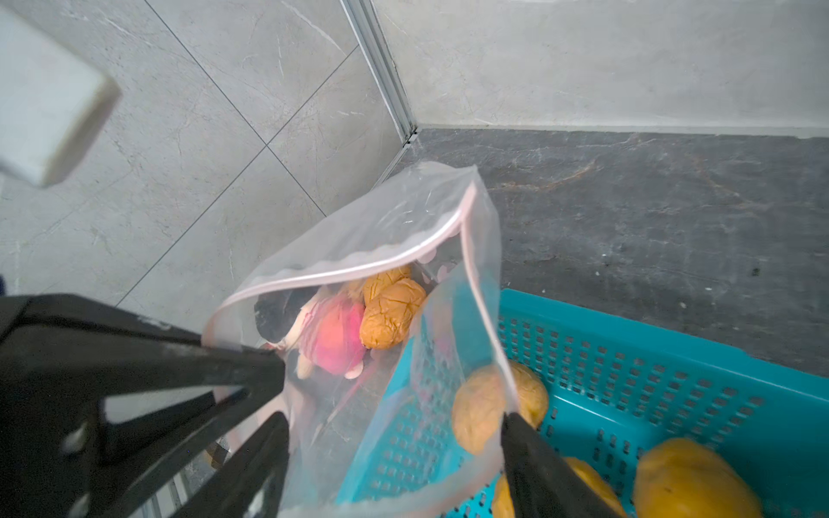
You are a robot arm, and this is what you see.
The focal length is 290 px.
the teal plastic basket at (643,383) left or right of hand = right
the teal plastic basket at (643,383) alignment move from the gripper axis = 17.3 centimeters to the right, 7.9 centimeters down
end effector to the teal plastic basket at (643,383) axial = 8.7 centimeters
